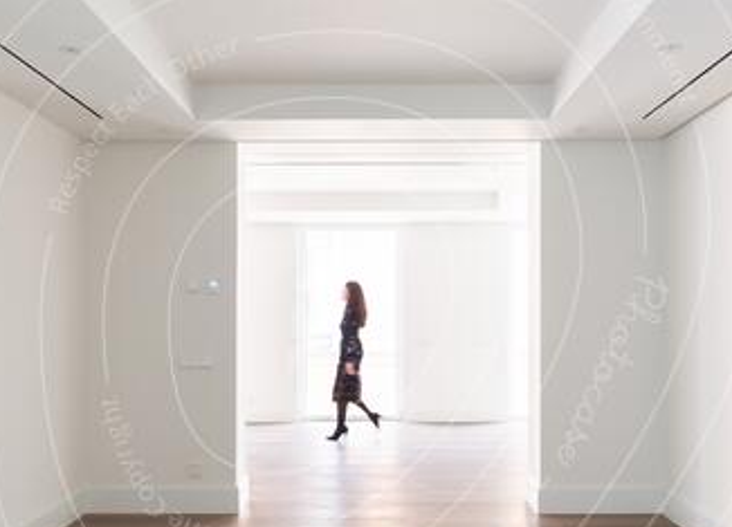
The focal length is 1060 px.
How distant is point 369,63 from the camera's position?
6.08m

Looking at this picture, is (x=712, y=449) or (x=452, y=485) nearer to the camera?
(x=712, y=449)

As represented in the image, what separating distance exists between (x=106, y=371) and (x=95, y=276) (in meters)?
0.63

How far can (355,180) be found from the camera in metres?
12.4

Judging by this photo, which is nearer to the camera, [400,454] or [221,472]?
[221,472]

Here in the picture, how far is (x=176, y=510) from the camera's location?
6.89 m

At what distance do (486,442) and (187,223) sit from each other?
16.7 ft

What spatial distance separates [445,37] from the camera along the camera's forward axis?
18.3 feet

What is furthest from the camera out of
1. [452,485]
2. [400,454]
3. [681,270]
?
[400,454]

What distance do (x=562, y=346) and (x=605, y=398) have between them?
43 centimetres

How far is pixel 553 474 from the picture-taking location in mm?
6893

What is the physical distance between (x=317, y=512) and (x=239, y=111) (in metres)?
2.68

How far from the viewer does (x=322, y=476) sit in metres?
8.67

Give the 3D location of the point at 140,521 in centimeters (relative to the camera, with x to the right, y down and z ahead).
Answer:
(-145, 166, 663)

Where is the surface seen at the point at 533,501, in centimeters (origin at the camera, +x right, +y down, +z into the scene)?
(112, 161, 709)

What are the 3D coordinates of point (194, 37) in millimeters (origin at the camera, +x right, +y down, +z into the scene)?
(-874, -1132, 5478)

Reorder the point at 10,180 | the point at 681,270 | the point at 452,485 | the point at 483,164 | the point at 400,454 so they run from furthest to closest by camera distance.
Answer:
the point at 483,164 → the point at 400,454 → the point at 452,485 → the point at 681,270 → the point at 10,180

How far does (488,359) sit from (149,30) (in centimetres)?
854

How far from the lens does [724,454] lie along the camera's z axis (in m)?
5.79

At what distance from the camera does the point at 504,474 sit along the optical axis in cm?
879

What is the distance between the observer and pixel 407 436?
11.5m

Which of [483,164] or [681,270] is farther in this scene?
[483,164]

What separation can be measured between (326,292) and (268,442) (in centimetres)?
320
